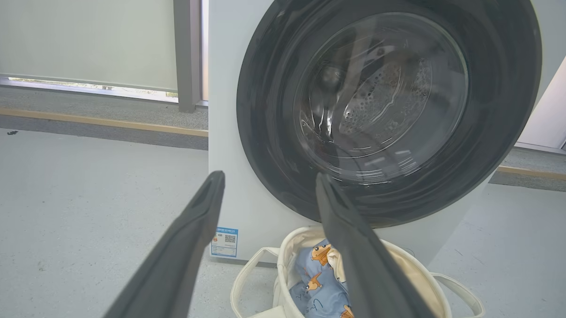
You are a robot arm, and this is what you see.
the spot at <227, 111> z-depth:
406 mm.
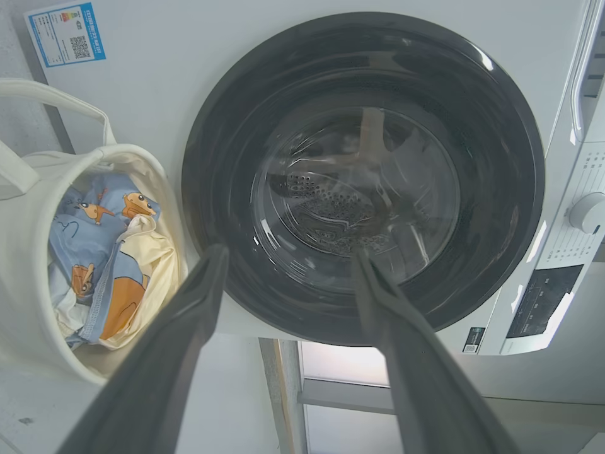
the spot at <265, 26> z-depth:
357 mm.
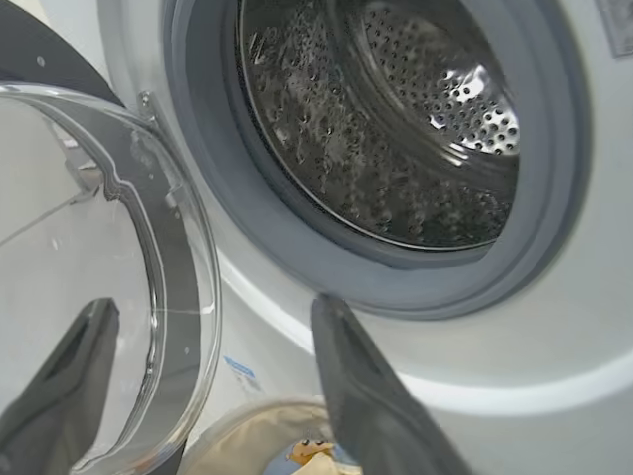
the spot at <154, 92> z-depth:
462 mm.
